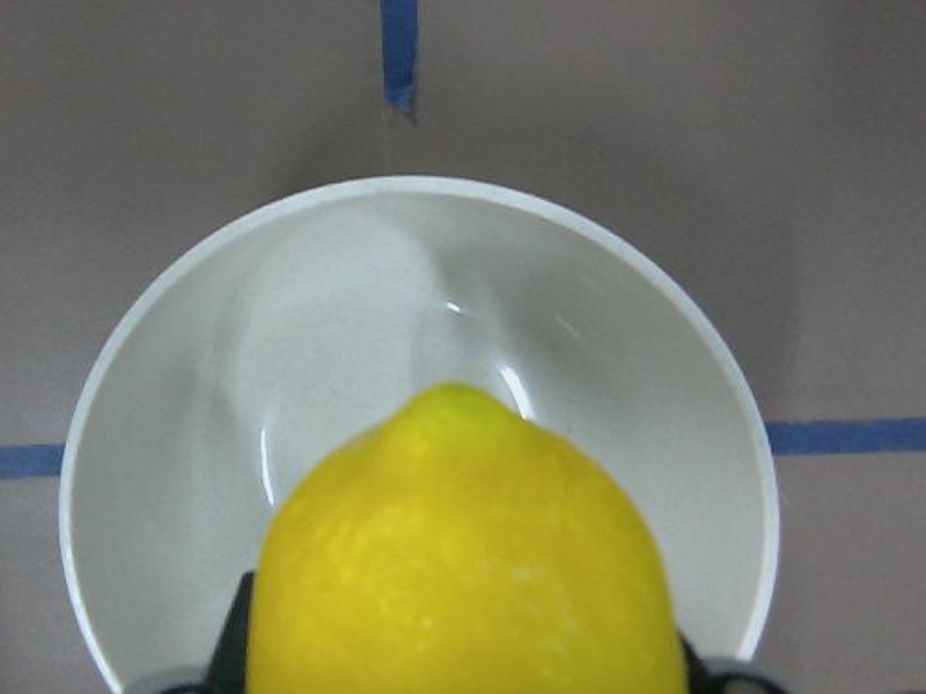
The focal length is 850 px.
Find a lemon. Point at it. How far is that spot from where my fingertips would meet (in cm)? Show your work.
Where the fingertips would meet: pixel (437, 612), depth ≈ 16.0 cm
Lemon: pixel (463, 588), depth ≈ 9.7 cm
Ahead = object depth − fingertip depth = 9.7 − 16.0 = -6.3 cm
Right of the fingertips ≈ -0.2 cm
Down from the fingertips ≈ -2.5 cm
Distance = √(ahead² + right² + down²) = √((-6.3)² + (-0.2)² + (-2.5)²) = 6.8 cm
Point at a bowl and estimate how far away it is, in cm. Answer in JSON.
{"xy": [348, 296], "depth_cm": 23.6}
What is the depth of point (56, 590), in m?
0.265
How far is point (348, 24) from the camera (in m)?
0.233
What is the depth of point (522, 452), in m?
0.113
